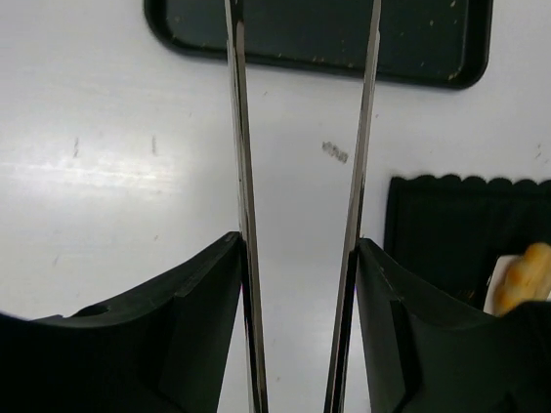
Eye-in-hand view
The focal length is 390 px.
Input: In the camera view, which side of the croissant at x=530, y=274, left or right, faces away from the gripper?
Output: right
Input: A crop window starts centred on the image; to bring it closer to the croissant, should it slide right or left?
Output: right
